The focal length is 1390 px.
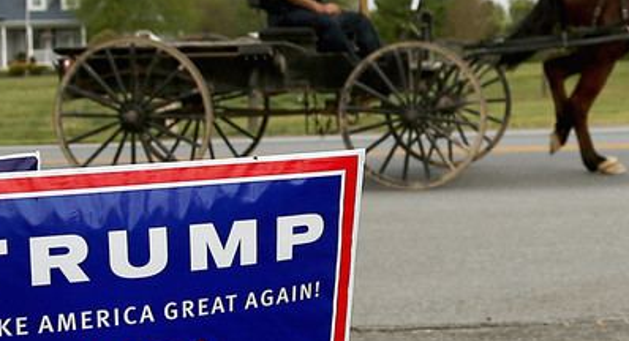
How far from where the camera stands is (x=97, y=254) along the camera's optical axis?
353cm

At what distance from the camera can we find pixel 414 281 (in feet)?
26.3

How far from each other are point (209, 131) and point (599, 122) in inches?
364

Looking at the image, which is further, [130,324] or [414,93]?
[414,93]

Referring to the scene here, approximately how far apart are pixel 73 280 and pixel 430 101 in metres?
8.18

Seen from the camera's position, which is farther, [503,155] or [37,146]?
[37,146]

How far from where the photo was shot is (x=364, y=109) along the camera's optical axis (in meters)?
11.4

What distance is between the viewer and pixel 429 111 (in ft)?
37.7

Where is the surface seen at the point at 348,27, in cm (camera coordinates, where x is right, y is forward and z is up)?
(28, 1160, 119)

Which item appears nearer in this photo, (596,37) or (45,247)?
(45,247)

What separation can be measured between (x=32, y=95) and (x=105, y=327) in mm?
31944

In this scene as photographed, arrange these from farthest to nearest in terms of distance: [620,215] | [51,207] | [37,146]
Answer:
[37,146], [620,215], [51,207]

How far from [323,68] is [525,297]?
14.6 feet

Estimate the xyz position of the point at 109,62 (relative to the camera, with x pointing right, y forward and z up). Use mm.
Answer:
(-1681, 11443, 889)

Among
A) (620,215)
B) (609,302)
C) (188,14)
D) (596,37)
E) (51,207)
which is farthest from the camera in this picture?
(188,14)

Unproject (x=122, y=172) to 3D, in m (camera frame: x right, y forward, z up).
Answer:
(-0.49, 3.53, -0.01)

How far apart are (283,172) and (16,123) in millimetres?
18648

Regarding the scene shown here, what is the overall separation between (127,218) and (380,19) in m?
51.9

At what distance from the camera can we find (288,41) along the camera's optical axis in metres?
11.5

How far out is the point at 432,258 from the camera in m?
8.68

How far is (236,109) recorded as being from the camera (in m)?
11.9

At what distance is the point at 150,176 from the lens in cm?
357

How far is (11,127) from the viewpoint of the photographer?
2096 centimetres
